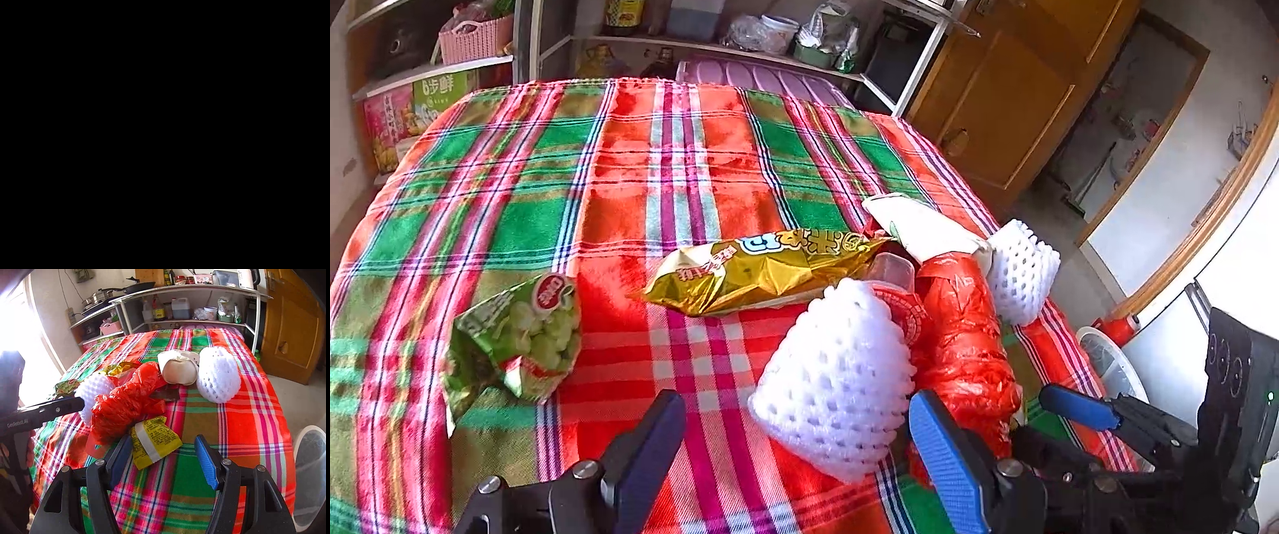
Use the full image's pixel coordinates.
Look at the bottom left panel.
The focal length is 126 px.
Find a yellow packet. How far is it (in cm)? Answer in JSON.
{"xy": [153, 440], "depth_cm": 12.1}
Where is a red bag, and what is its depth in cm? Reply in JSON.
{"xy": [126, 401], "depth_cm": 13.0}
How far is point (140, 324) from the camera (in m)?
1.01
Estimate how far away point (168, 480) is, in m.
0.11
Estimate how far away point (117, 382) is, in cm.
16.4
